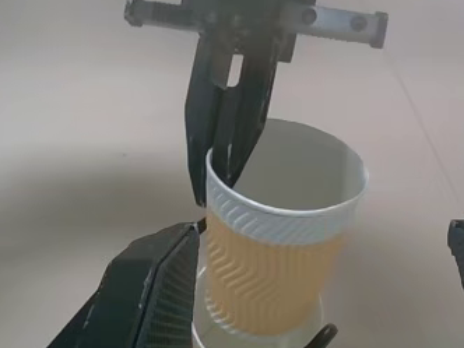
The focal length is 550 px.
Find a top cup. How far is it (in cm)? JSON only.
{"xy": [277, 227], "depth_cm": 21.4}
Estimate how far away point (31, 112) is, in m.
0.445
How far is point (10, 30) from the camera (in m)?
0.488
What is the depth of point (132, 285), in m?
0.074
